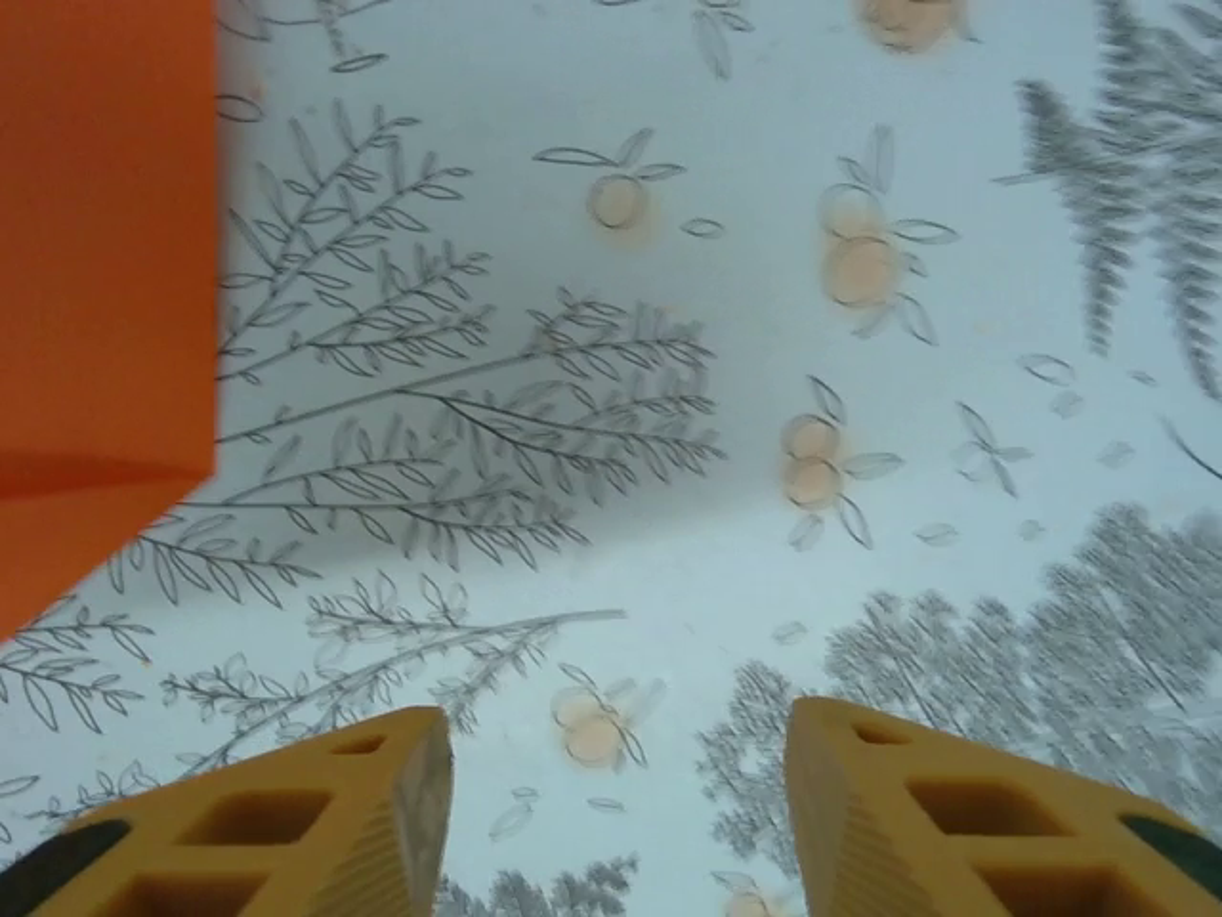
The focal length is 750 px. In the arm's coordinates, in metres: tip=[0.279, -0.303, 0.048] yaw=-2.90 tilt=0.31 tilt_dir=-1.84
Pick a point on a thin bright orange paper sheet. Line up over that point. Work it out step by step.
Thin bright orange paper sheet: at (107, 128)
Going straight down, the gripper lands at: (582, 617)
Offset right in the image ≈ -0.066 m
Offset up in the image ≈ 0.080 m
Image right, in the arm's axes = (cos(yaw), sin(yaw)) = (cos(-2.90), sin(-2.90)) = (-0.971, -0.239)
Image up, in the arm's axes = (-sin(yaw), cos(yaw)) = (0.239, -0.971)
Move = offset right × image right + offset up × image up = -0.066 × (-0.971, -0.239) + 0.080 × (0.239, -0.971) = (0.083, -0.062) m
Target = tip + move = (0.279, -0.303) + (0.083, -0.062) = (0.362, -0.365) m
Length of the move = √(0.083² + (-0.062)²) = 0.104 m
Lined up before the move (within 0.02 m)? 0.104 ≥ 0.02, so no
